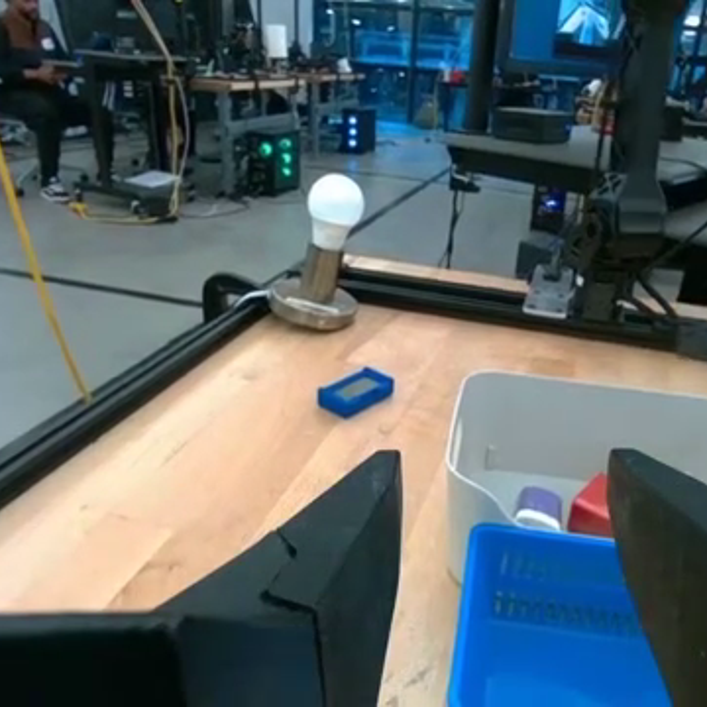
Prompt: how to center the jaws on the blue ribbed basket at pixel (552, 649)? left or right, up or down, how much
No need to be exact.
Response: The move is 47 millimeters to the right and 200 millimeters down.

Prompt: tcp to the red block along the approach axis, how far
No need to be exact.
Response: 248 millimeters along the approach axis.

Prompt: How far must I push the gripper forward so the fingertips line up with the blue ribbed basket? No need to be exact.
Response: 165 millimeters.

Prompt: From the jaws, how far left or right is the red block? No need to be exact.
Response: 81 millimeters to the right, more or less.

